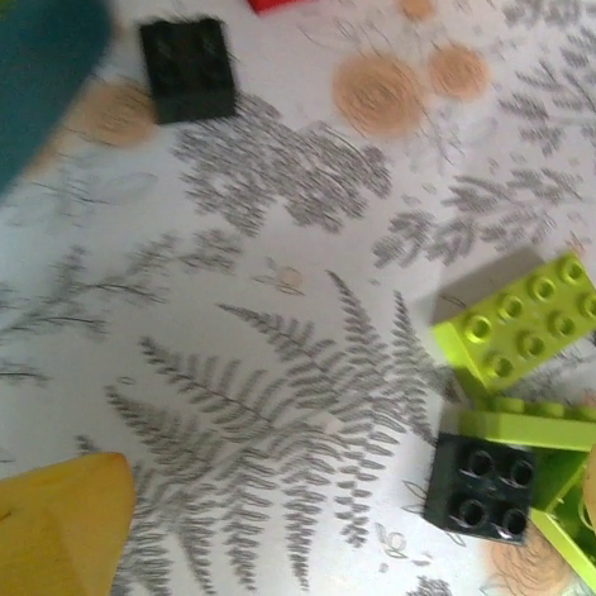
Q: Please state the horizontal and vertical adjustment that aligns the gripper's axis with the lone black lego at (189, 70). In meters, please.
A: left: 0.060 m, then up: 0.067 m
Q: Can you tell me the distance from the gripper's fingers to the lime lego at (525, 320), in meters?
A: roughly 0.115 m
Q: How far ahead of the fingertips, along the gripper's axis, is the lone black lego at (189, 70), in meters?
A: roughly 0.125 m
